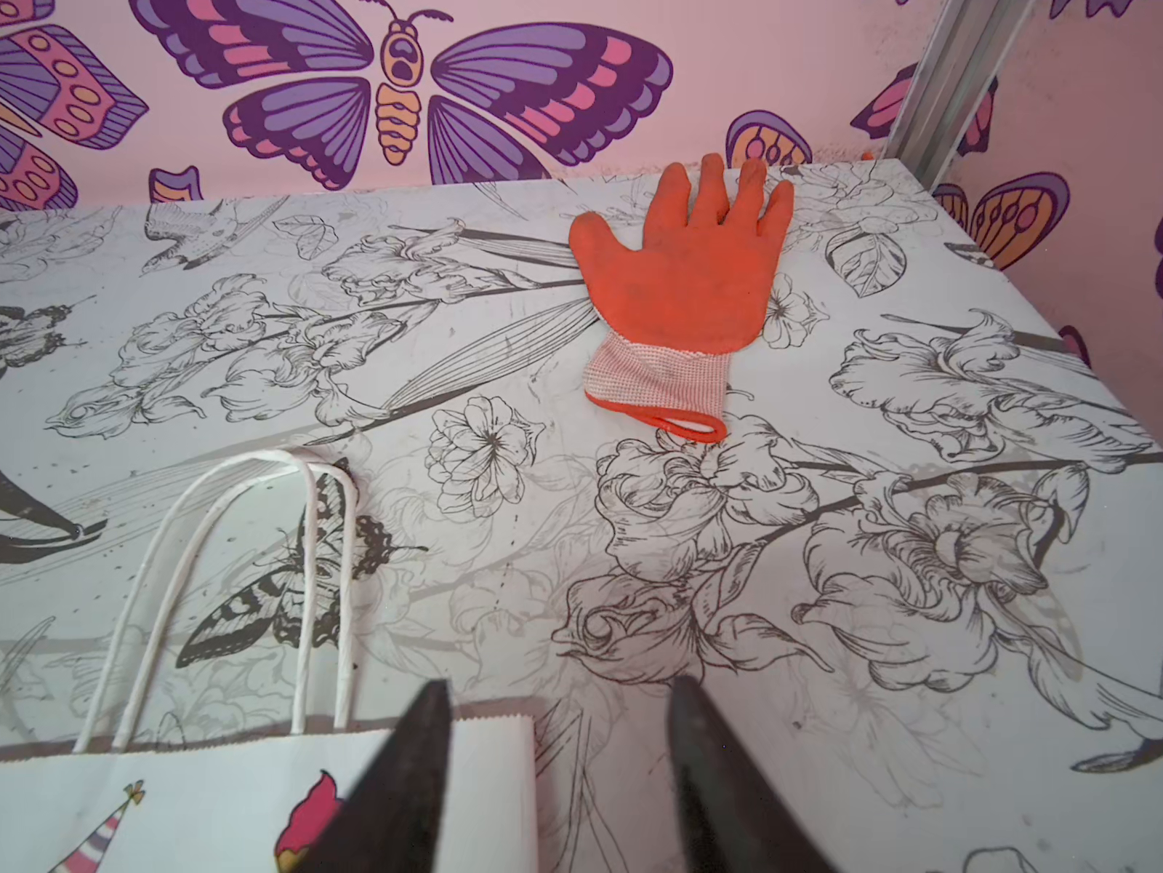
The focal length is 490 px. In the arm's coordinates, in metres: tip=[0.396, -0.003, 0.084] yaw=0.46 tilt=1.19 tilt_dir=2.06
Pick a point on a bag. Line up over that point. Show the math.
Bag: pixel (238, 804)
Where the gripper would land: (573, 778)
Error right in the picture ≈ -0.103 m
Error up in the picture ≈ -0.007 m
Picture right, in the arm's axes = (cos(yaw), sin(yaw)) = (cos(0.46), sin(0.46)) = (0.896, 0.444)
Picture up, in the arm's axes = (-sin(yaw), cos(yaw)) = (-0.444, 0.896)
Move = error right * picture right + error up * picture up = -0.103 * (0.896, 0.444) + (-0.007) * (-0.444, 0.896) = (-0.089, -0.052) m
New position = tip + move = (0.396, -0.003) + (-0.089, -0.052) = (0.307, -0.055) m
Distance to move = sqrt((-0.089)^2 + (-0.052)^2) = 0.103 m
Lined up already (within 0.02 m)? 0.103 >= 0.02, so no
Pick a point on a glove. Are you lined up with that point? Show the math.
Glove: pixel (679, 295)
Where the gripper would land: (573, 778)
Error right in the picture ≈ 0.060 m
Error up in the picture ≈ 0.202 m
Picture right, in the arm's axes = (cos(yaw), sin(yaw)) = (cos(0.46), sin(0.46)) = (0.896, 0.444)
Picture up, in the arm's axes = (-sin(yaw), cos(yaw)) = (-0.444, 0.896)
Move = error right * picture right + error up * picture up = 0.060 * (0.896, 0.444) + 0.202 * (-0.444, 0.896) = (-0.036, 0.208) m
New position = tip + move = (0.396, -0.003) + (-0.036, 0.208) = (0.360, 0.205) m
Distance to move = sqrt((-0.036)^2 + 0.208^2) = 0.211 m
Lined up (within 0.02 m)? 0.211 >= 0.02, so no
